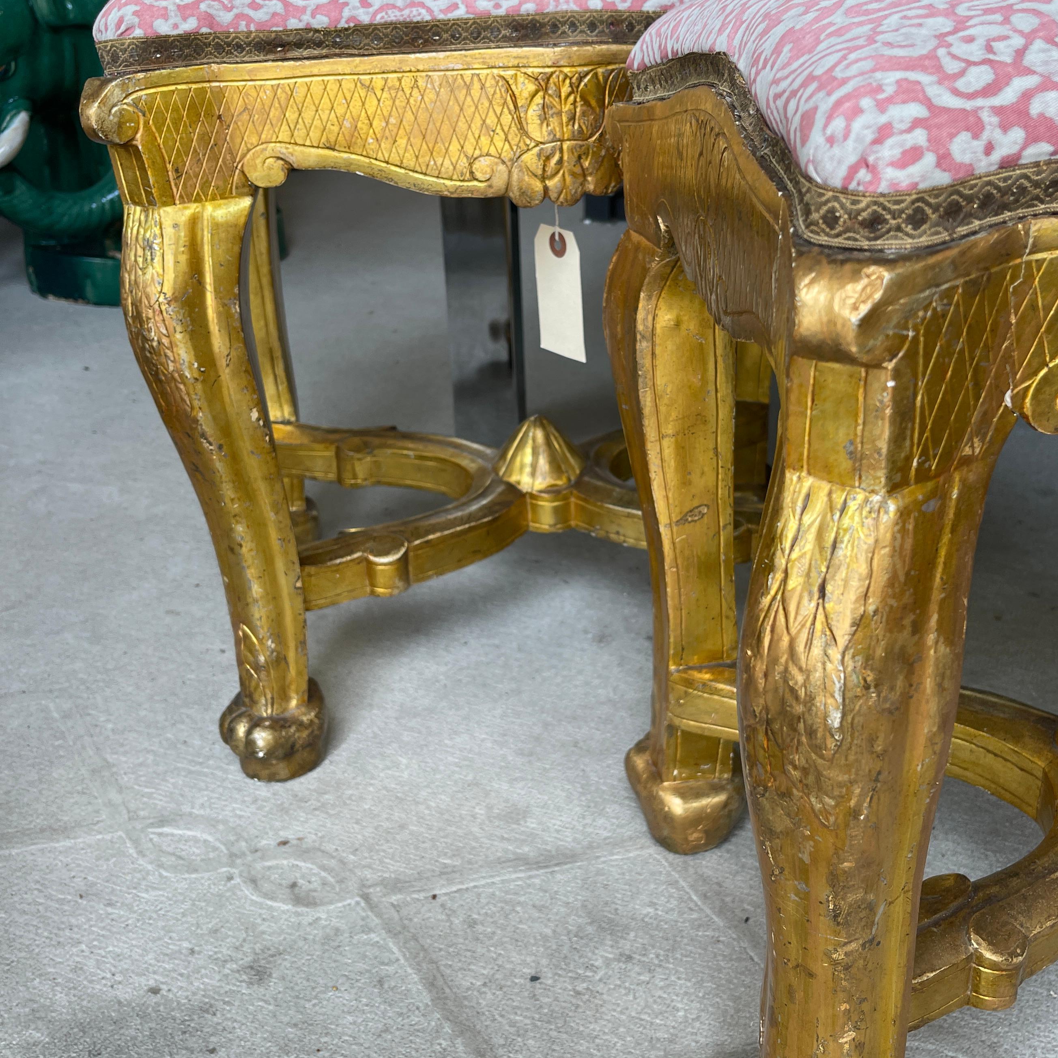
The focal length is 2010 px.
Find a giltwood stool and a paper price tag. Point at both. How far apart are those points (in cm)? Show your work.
Giltwood stool: pixel (422, 123), depth ≈ 116.2 cm
Paper price tag: pixel (560, 291), depth ≈ 122.1 cm
Difference in the image plane ≈ 12.0 cm
Depth difference = 122.1 - 116.2 = 5.9 cm
Straight-line distance = sqrt(difference in the image plane^2 + depth difference^2) = sqrt(12.0^2 + 5.9^2) = 13.4 cm
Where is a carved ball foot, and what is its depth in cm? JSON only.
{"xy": [684, 803], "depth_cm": 121.6}
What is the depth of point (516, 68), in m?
1.148
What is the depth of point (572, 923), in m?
1.171
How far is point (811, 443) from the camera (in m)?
0.802
